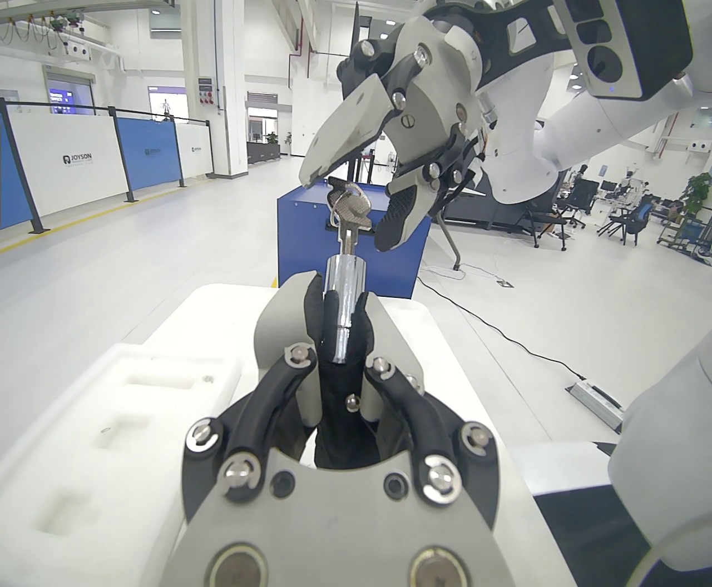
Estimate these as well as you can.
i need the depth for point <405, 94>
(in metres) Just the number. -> 0.13
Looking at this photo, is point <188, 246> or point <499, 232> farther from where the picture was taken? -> point <499, 232>
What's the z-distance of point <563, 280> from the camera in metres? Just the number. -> 2.65
